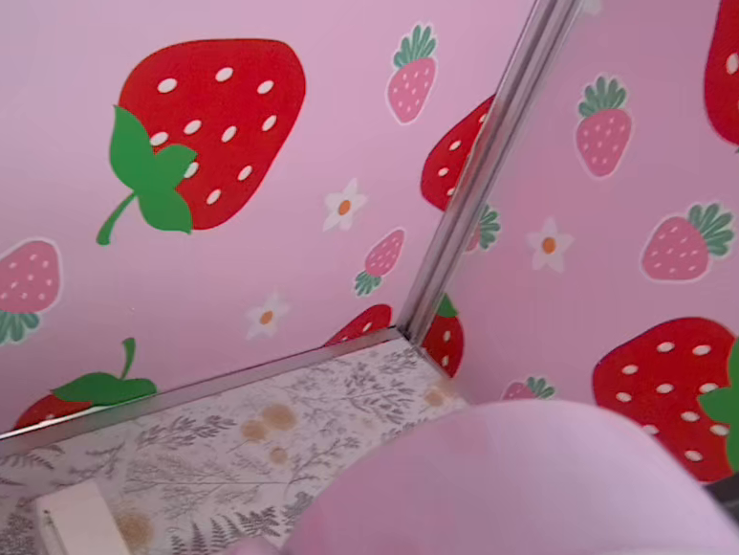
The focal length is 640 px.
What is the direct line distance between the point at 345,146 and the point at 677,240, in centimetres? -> Roughly 35.7 cm
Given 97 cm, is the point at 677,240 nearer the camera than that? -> Yes
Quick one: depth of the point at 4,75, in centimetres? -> Roughly 42.1 cm
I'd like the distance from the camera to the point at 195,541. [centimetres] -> Roughly 53.4 cm
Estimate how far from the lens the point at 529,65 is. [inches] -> Roughly 30.3 in
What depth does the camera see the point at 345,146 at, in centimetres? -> Roughly 67.0 cm
